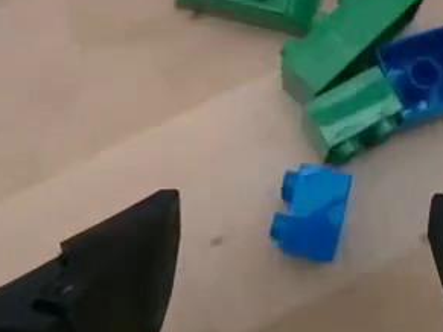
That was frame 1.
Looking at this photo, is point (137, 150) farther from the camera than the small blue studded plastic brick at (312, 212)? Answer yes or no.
yes
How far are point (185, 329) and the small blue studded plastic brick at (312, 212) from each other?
7.3 cm
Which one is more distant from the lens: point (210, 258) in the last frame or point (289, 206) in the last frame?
point (210, 258) in the last frame
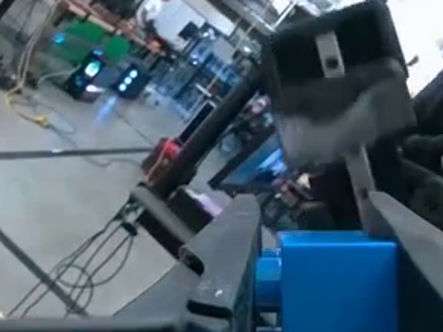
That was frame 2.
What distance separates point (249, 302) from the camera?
8.3 cm
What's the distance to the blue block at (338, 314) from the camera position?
8.6 cm
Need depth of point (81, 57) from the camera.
447.7 cm
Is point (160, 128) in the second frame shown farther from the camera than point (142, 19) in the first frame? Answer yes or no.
yes
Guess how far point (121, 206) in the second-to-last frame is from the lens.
21.1 cm
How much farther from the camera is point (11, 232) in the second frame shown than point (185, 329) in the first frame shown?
227.2 cm
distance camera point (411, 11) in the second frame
379.5 cm
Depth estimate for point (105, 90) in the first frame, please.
22.0 cm
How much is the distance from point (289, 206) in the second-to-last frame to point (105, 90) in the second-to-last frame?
10.1 cm
